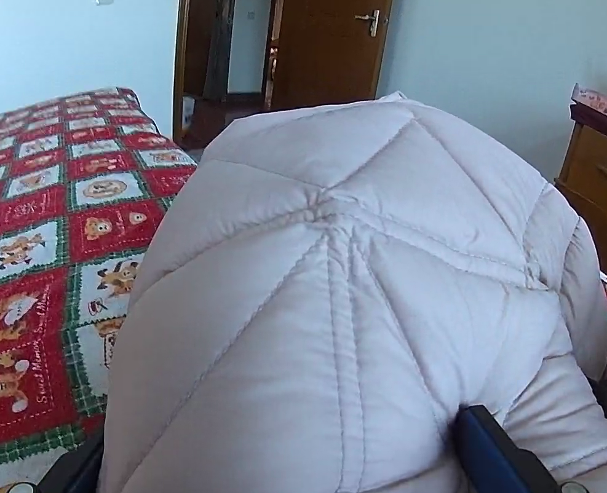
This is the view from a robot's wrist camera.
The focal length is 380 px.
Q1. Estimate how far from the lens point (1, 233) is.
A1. 29.2 centimeters.

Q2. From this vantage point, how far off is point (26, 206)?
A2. 34.1 centimeters.

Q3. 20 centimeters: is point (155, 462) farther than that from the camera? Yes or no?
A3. No.

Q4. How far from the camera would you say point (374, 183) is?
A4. 11.5 centimeters.

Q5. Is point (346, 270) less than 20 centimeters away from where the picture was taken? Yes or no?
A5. Yes.

